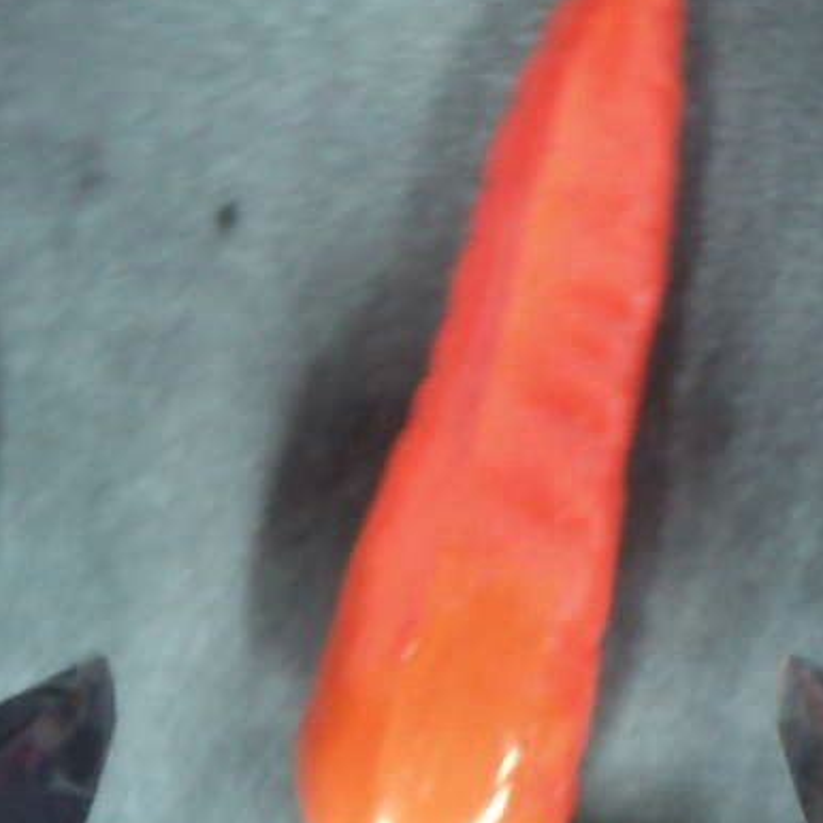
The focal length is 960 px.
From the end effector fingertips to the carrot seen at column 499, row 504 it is 1.0 in.
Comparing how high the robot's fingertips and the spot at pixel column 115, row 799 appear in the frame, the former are higher.
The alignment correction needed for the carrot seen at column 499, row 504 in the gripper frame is 0.3 in to the right and 1.0 in up.
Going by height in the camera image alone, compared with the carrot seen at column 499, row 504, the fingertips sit lower.
